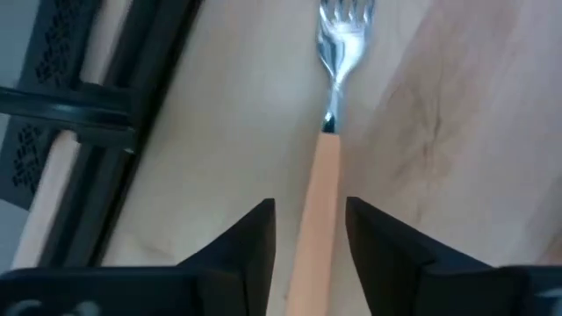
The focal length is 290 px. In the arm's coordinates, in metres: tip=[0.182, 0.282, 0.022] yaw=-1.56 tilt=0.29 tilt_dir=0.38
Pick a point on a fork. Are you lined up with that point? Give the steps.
Fork: at (323, 175)
Going straight down, the gripper lands at: (311, 198)
Gap right in the image ≈ 0.005 m
Gap up in the image ≈ 0.010 m
Image right, in the arm's axes = (cos(yaw), sin(yaw)) = (cos(-1.56), sin(-1.56)) = (0.011, -1.000)
Image up, in the arm's axes = (-sin(yaw), cos(yaw)) = (1.000, 0.011)
Move = gap right × image right + gap up × image up = 0.005 × (0.011, -1.000) + 0.010 × (1.000, 0.011) = (0.010, -0.005) m
New position = tip + move = (0.182, 0.282) + (0.010, -0.005) = (0.192, 0.277) m
Distance to move = √(0.010² + (-0.005)²) = 0.011 m
Lined up (within 0.02 m)? 0.011 < 0.02, so yes
